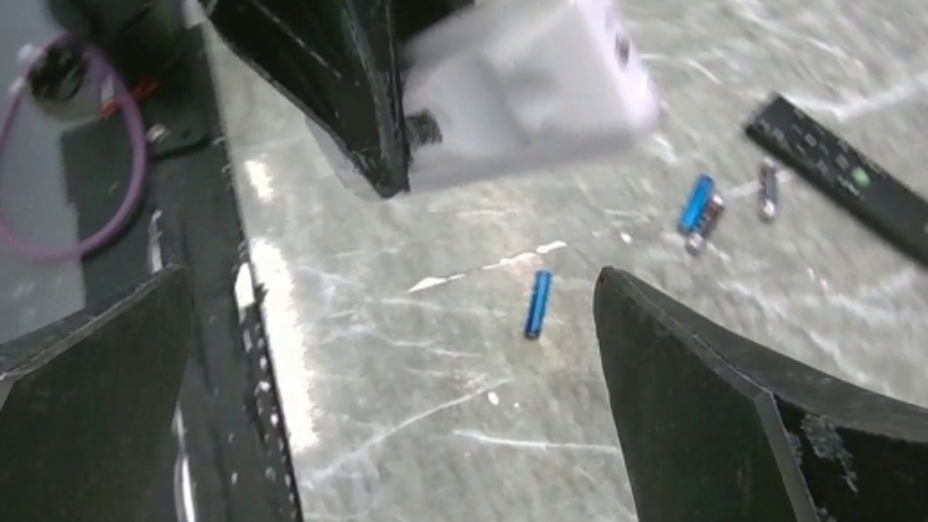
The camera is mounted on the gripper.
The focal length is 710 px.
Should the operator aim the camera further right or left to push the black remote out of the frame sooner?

left

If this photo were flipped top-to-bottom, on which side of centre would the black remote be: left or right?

right

